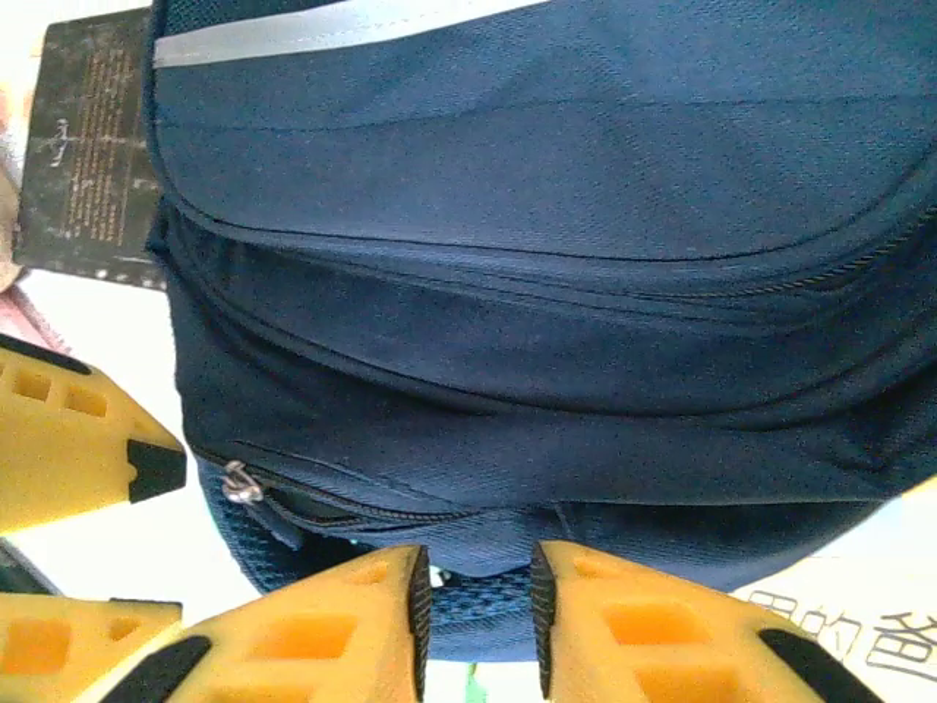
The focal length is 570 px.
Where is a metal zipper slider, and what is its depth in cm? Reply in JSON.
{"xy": [239, 486], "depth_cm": 14.4}
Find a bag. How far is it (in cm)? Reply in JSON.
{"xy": [529, 271], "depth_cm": 12.7}
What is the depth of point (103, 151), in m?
0.30
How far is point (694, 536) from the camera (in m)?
0.12
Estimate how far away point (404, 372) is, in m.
0.15
